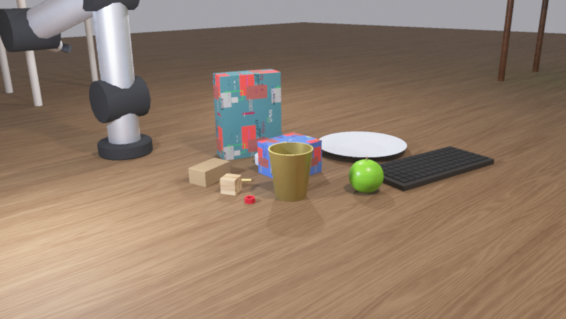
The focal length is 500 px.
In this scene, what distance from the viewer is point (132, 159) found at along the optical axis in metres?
1.25

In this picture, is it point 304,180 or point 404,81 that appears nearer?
point 304,180

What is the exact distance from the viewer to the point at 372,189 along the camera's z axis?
999mm

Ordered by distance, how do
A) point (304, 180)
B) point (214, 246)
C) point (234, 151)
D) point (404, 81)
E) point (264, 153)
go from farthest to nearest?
point (404, 81) > point (234, 151) > point (264, 153) > point (304, 180) > point (214, 246)

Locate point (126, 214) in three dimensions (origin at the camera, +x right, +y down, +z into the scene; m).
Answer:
(-0.294, 0.103, 0.936)

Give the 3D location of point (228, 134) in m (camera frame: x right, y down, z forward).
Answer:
(-0.133, -0.061, 1.213)

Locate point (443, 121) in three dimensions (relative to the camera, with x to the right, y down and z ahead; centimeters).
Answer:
(51.0, -12.1, 157.9)

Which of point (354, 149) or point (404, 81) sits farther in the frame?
point (404, 81)

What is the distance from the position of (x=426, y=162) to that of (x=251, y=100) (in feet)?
1.44

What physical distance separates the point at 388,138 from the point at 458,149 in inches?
7.43

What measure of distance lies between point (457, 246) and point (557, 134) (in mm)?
821

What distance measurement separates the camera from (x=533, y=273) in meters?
0.72

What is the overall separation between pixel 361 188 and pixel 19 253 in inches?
24.38

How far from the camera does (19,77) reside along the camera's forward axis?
8.377ft

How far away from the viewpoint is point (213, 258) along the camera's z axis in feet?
2.54

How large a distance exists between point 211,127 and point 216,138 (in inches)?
11.31

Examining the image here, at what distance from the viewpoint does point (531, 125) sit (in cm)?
152.1

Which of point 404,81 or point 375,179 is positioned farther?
point 404,81

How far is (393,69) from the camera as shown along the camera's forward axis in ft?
8.73

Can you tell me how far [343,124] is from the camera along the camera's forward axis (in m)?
1.56

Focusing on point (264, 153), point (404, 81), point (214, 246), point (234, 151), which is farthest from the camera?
point (404, 81)

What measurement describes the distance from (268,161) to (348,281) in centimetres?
45.0

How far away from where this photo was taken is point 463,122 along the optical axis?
156.1 cm
